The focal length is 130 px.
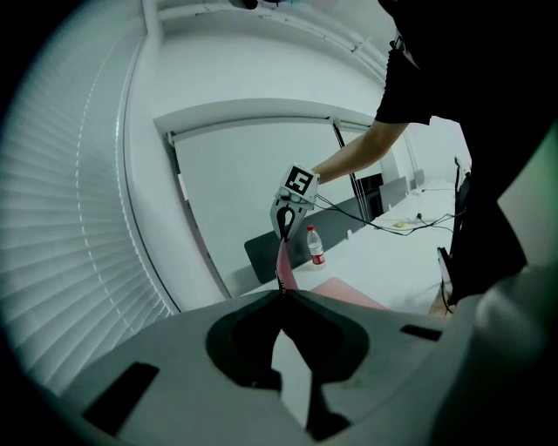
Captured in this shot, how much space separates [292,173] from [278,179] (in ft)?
1.943

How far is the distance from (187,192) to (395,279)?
104.9 cm

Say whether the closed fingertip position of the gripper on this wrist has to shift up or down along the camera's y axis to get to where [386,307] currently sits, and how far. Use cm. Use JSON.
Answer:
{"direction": "down", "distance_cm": 20.0}

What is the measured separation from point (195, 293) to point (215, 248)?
1.016 feet

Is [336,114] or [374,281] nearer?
[374,281]

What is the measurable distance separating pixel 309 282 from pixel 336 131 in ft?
4.502

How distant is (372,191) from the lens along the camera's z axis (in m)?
1.463

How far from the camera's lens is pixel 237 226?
74.9 cm

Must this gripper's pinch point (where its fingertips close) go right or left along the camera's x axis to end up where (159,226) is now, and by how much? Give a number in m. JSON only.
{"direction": "left", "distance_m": 0.424}

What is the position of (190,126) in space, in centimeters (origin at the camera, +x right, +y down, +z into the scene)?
(-55.7, -59.6, 59.9)

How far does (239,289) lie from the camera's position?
0.762 meters

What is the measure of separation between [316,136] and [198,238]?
115.5cm

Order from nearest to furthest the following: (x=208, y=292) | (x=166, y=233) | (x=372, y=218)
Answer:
1. (x=166, y=233)
2. (x=208, y=292)
3. (x=372, y=218)

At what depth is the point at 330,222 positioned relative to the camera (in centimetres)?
77.5

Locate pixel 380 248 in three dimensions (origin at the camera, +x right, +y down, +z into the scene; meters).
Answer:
(0.522, 0.133, 0.588)

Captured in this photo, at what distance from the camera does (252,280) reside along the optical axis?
79.1cm

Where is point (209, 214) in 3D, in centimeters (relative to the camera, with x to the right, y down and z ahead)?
(-40.4, -5.0, 68.5)

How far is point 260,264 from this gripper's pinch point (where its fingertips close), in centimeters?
55.0

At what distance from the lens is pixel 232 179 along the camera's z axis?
2.376 ft

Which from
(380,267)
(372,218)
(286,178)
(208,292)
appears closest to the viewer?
(286,178)

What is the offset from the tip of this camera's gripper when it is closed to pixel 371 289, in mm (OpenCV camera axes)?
(314, 183, 274)

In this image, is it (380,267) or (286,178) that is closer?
(286,178)

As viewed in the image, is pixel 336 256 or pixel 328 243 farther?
pixel 328 243

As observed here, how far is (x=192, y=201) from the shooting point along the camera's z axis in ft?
2.110

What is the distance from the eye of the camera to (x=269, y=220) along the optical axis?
2.703 ft

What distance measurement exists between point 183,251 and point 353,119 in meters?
1.893

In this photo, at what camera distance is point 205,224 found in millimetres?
677
